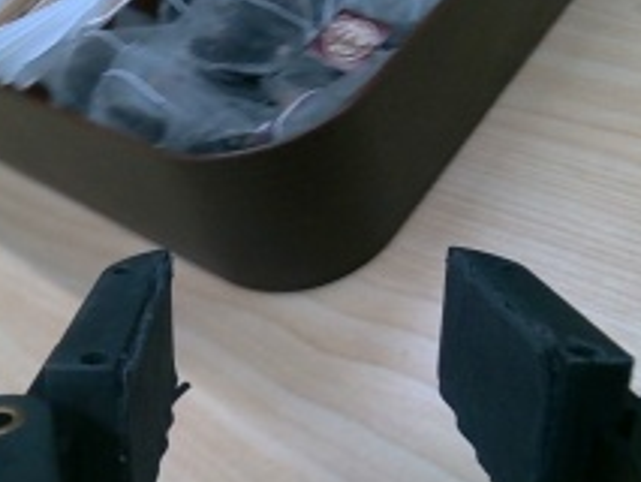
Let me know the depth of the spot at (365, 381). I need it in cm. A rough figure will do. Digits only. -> 19
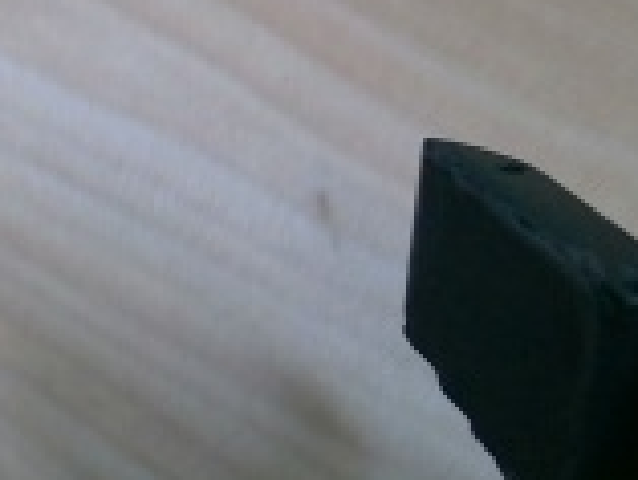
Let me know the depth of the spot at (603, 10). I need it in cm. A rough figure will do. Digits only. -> 17
